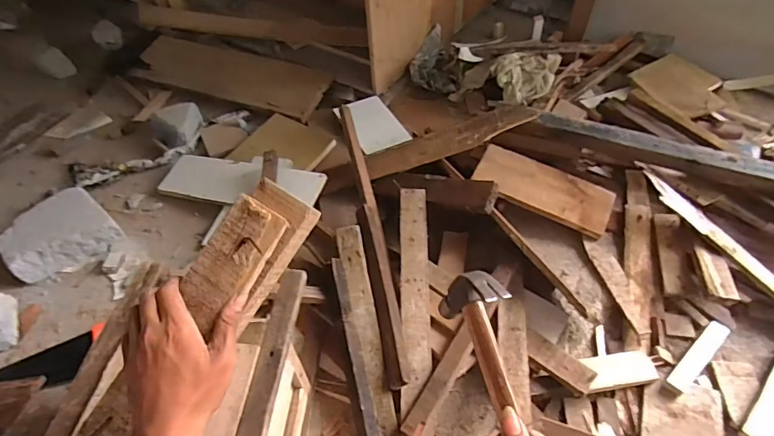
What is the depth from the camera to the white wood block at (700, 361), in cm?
80.7
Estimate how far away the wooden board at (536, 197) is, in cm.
99.0
